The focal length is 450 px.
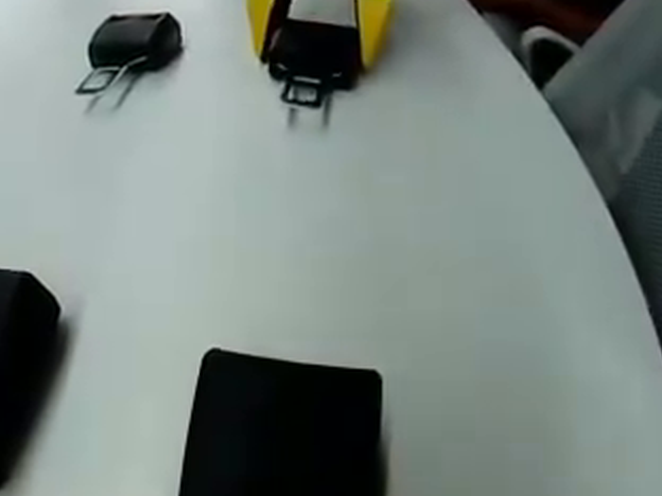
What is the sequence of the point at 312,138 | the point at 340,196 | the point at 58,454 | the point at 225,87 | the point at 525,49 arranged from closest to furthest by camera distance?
the point at 58,454, the point at 340,196, the point at 312,138, the point at 225,87, the point at 525,49

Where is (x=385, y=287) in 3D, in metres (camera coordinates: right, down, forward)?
(0.021, 0.015, 0.170)

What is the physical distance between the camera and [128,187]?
0.18 m

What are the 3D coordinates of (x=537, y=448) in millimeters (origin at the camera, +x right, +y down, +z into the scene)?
(77, 68, 138)

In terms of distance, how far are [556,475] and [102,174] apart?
0.748ft

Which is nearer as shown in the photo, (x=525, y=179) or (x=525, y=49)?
(x=525, y=179)

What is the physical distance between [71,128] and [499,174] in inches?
9.00

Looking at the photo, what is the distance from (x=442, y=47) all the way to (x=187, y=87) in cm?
19.1

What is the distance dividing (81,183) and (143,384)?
10.7 centimetres

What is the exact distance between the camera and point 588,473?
0.13 metres

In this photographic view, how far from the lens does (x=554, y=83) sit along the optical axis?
0.30m

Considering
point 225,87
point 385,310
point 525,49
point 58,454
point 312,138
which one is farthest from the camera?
point 525,49

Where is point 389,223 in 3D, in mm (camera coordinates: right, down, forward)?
(25, -11, 190)

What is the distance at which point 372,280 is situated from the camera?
171 mm

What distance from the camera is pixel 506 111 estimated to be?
0.876 feet

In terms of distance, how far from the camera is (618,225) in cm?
24.2

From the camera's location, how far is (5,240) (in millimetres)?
160

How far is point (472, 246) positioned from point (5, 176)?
227 millimetres

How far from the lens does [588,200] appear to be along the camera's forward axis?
228 millimetres

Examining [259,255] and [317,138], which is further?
[317,138]

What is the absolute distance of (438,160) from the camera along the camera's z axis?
0.22 m

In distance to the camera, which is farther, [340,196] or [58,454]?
[340,196]

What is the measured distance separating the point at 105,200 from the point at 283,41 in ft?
0.45
